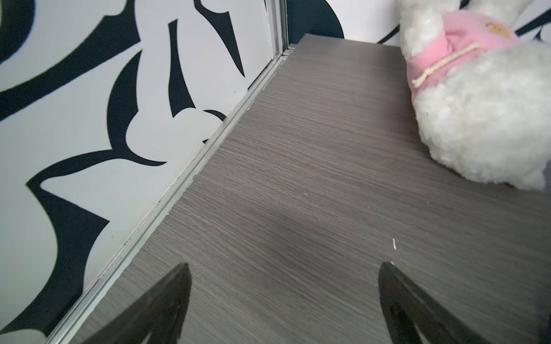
Range to the surface at column 54, row 43 in cm? Tell me briefly.

Somewhere near 17.4 cm.

By what amount is the surface at column 452, row 294 deeper than the surface at column 123, row 320 in cm? Tell me briefly.

Looks like 10.1 cm.

Need to know the nearer one: the surface at column 215, row 54 or the surface at column 169, row 55. Answer in a sentence.

The surface at column 169, row 55 is closer.

What depth would a depth sensor at the camera report for the surface at column 53, row 285 in cm? Tell me briefly.

Somewhere near 22.0 cm.

